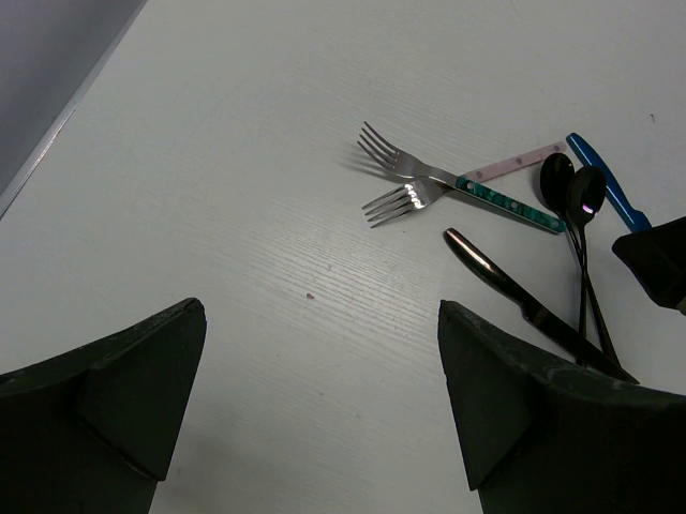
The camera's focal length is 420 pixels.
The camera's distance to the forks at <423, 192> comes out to 37.6 cm.
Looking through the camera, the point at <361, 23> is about 41.4 cm away.
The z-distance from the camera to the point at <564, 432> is 6.6 cm.
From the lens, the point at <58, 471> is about 7.3 cm away.
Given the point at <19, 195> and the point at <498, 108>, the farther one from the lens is the point at <498, 108>.
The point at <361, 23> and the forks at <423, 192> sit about 18.6 cm from each other.
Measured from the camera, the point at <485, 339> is 10.3 cm away.
